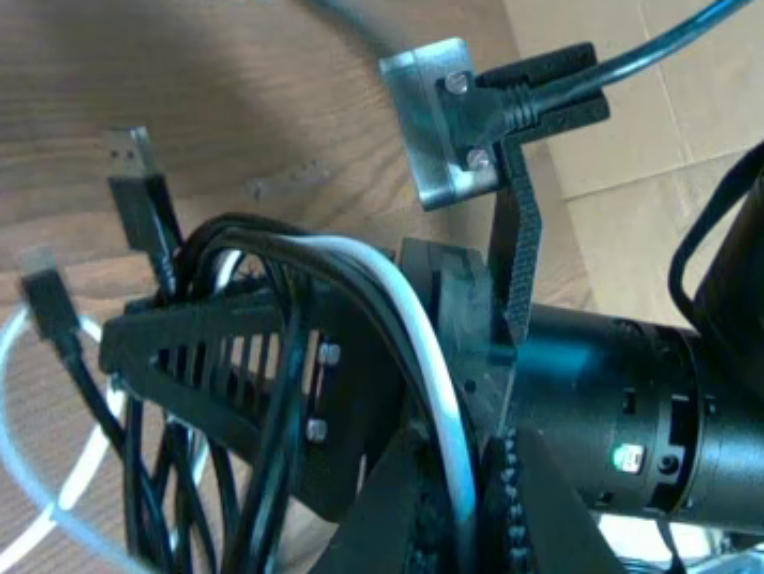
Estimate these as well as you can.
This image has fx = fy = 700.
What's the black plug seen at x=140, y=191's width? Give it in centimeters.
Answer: 1.5 centimeters
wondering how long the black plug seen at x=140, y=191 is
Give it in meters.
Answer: 0.046 meters
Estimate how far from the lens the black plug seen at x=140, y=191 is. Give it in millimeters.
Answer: 182 millimeters
